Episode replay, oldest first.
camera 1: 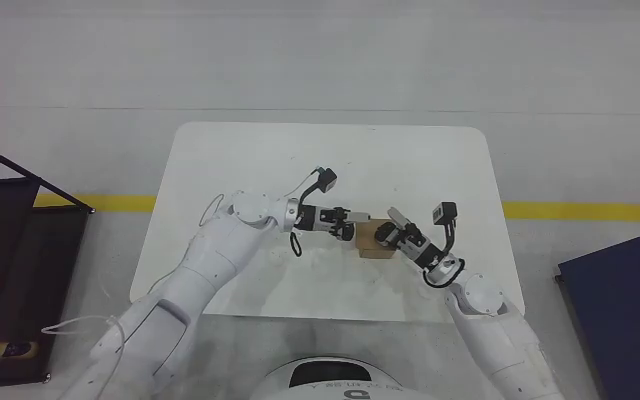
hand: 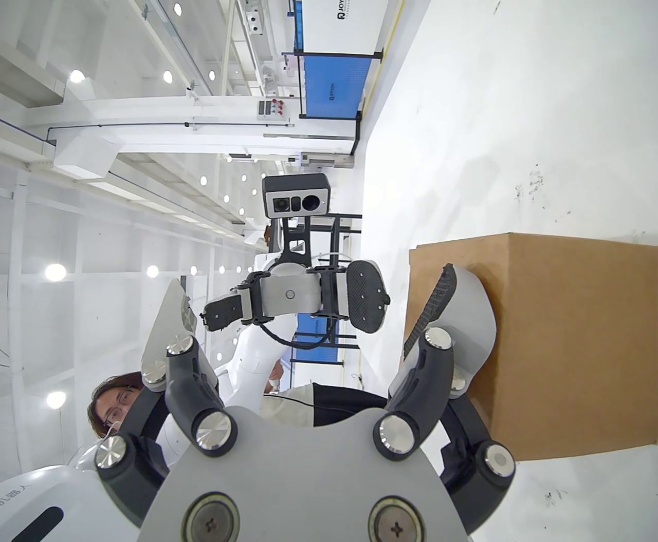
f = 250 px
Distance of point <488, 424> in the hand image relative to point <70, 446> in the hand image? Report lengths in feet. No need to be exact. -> 18
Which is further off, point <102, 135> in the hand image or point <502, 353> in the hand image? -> point <102, 135> in the hand image
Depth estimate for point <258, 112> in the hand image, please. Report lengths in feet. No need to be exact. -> 11
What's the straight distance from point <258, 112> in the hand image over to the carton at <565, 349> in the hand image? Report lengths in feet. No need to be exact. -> 13
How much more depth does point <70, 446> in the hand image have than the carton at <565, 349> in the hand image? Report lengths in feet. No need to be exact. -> 10
